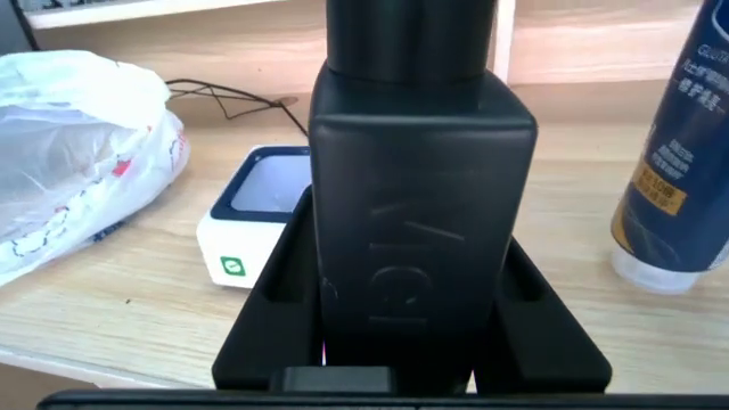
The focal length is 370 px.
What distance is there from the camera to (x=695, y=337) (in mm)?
214

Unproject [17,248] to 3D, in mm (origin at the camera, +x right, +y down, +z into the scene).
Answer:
(-317, 39, 345)

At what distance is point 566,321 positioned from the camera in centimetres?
7.4

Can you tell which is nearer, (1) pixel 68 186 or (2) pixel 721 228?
(2) pixel 721 228

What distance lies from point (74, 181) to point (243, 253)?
37.1 cm

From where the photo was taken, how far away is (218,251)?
269mm

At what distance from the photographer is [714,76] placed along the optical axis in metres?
0.154

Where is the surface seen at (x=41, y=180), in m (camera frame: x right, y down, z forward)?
(-0.410, -0.033, 0.477)

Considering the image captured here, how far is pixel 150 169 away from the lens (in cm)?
38.5

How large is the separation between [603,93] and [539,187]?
23.8 centimetres

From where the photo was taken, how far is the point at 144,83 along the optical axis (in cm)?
43.8

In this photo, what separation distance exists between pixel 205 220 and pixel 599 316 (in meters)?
0.271

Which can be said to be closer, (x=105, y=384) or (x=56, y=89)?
(x=105, y=384)

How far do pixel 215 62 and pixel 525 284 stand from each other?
68.7 cm

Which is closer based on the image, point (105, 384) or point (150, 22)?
point (105, 384)

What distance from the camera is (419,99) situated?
0.059 metres

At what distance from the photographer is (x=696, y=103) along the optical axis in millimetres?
163
